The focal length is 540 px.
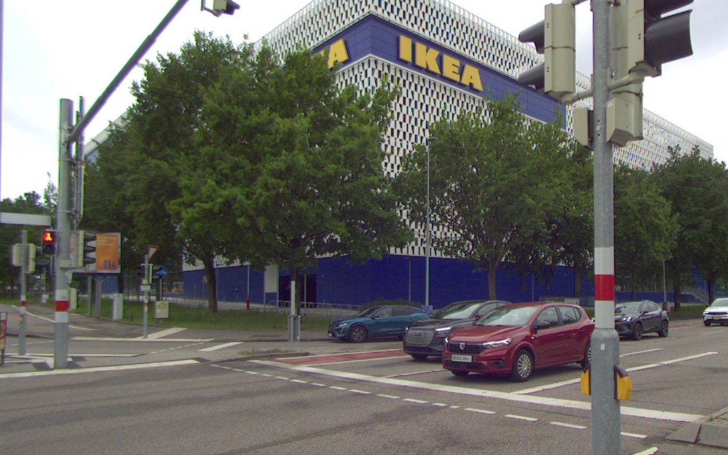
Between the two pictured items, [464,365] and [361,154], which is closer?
[464,365]

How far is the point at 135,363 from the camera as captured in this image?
1357 centimetres

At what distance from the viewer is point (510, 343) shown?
31.7 ft

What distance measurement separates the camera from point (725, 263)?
4874cm

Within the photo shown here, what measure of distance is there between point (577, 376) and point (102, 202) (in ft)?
142

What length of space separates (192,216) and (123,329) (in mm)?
6113

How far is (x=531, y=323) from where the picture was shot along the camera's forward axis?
10370 mm

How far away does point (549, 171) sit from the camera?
3382 cm

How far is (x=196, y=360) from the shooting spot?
13.7 m

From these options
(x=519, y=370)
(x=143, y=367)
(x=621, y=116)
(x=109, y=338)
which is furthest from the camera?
(x=109, y=338)

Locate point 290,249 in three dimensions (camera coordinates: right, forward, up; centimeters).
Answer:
(-393, 2993, -116)

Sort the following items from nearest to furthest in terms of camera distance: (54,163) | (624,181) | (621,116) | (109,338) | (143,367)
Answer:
(621,116) < (143,367) < (54,163) < (109,338) < (624,181)

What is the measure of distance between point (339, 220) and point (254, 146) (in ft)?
20.3

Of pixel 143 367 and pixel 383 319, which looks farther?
pixel 383 319

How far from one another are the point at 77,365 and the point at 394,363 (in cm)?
732

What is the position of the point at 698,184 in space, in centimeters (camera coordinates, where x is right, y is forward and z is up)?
(3168, 4827, 405)

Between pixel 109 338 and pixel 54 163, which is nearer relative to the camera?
pixel 54 163

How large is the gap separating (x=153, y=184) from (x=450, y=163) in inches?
717

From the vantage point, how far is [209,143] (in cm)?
2961

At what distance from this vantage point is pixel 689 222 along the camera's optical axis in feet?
162

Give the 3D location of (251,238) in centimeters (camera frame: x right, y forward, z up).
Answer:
(-591, 2944, -59)

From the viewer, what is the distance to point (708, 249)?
161ft

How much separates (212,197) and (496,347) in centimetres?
2062
